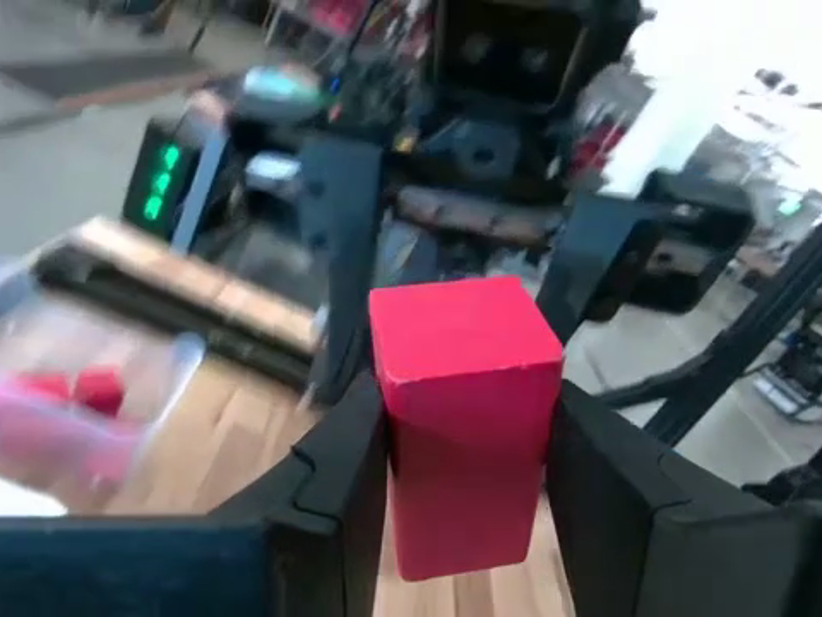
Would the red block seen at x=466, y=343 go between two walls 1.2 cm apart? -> Nope
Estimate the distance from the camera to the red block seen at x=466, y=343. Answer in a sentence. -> The camera is 9 cm from the red block seen at x=466, y=343.
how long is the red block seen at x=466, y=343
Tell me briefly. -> 6 cm end to end.
